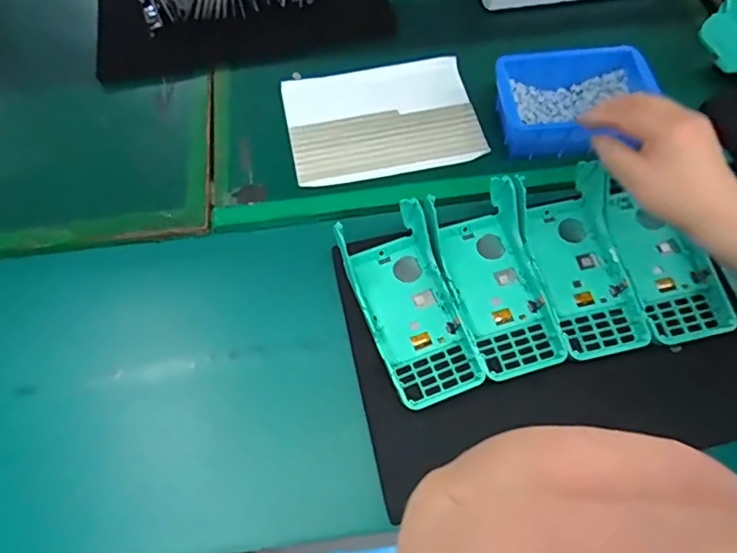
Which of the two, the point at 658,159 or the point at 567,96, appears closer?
the point at 658,159

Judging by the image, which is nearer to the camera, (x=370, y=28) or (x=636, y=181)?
(x=636, y=181)

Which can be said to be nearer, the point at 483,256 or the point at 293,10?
the point at 483,256

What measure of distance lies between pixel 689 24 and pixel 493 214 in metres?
0.378

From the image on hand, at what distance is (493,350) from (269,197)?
260mm

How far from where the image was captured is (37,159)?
55.3 centimetres

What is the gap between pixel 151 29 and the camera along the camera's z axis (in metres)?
0.615

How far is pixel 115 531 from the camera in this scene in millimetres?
432

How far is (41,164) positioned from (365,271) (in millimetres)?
363

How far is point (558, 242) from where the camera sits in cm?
49.4

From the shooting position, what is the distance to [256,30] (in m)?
0.604

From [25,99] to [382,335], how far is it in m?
0.489

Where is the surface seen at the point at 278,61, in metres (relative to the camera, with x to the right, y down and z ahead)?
(-0.100, -0.242, 0.590)

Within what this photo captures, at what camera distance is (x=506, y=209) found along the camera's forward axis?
49.8cm

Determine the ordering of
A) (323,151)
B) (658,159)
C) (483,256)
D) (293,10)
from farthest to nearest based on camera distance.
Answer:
1. (293,10)
2. (323,151)
3. (483,256)
4. (658,159)

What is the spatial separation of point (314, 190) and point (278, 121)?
96 mm

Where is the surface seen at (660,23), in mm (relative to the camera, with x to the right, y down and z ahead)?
(362, -313, 652)

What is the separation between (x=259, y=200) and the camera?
0.522 m

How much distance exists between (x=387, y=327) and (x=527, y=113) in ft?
0.892

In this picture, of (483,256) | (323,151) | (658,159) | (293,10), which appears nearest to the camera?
(658,159)

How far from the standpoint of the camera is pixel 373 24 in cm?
59.3

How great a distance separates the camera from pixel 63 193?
536mm

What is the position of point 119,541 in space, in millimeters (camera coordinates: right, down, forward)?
(-203, 216, 429)
